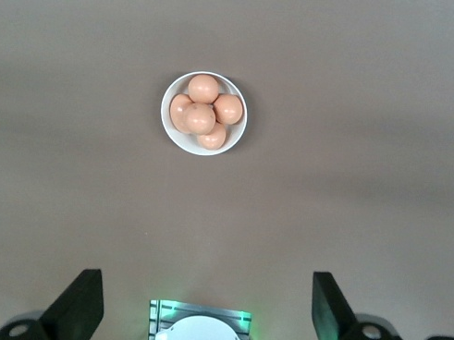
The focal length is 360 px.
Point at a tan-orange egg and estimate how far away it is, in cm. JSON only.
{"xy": [212, 140], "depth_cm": 49.6}
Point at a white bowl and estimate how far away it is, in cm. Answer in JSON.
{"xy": [188, 142], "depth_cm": 52.1}
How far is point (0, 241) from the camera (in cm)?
65.1
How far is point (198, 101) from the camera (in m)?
0.483
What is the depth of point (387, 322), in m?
0.658
